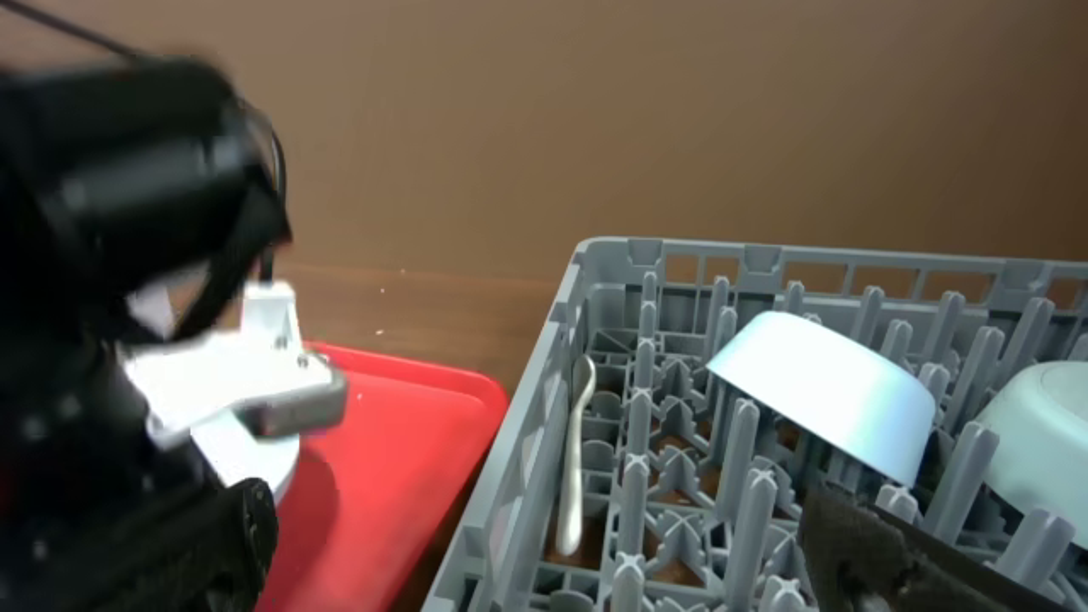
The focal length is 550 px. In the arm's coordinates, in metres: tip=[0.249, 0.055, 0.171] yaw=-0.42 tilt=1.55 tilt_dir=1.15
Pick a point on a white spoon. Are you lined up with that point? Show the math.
White spoon: at (573, 461)
Where the gripper would land if it went straight down: below the picture
Error right in the picture ≈ 0.017 m
Error up in the picture ≈ 0.187 m
Picture right, in the arm's axes = (cos(yaw), sin(yaw)) = (cos(-0.42), sin(-0.42)) = (0.913, -0.408)
Picture up, in the arm's axes = (-sin(yaw), cos(yaw)) = (0.408, 0.913)
Move = error right × picture right + error up × picture up = 0.017 × (0.913, -0.408) + 0.187 × (0.408, 0.913) = (0.092, 0.164) m
Target = tip + move = (0.249, 0.055) + (0.092, 0.164) = (0.341, 0.219) m
Length of the move = √(0.092² + 0.164²) = 0.188 m
Lined up (within 0.02 m)? 0.188 ≥ 0.02, so no
